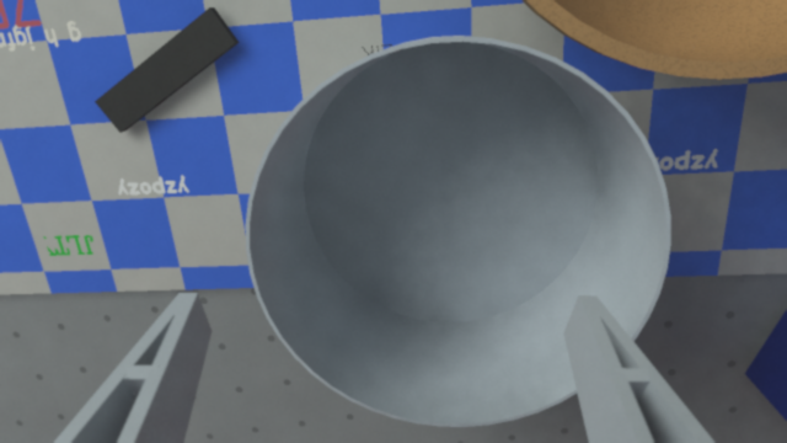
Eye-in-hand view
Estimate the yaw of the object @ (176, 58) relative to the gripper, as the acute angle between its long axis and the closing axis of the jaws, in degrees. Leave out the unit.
34

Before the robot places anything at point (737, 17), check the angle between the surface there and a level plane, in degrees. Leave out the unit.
57

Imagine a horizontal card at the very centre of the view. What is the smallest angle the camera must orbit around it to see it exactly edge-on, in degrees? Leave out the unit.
69

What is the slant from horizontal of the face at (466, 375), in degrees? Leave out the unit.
89

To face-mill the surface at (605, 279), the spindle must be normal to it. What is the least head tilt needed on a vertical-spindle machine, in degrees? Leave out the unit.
89

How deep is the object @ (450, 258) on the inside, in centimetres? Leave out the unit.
6.8

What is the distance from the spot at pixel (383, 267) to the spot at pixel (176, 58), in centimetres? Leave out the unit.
12.8

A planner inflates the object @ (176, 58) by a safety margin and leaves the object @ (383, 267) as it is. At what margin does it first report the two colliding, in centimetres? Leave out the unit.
4.4

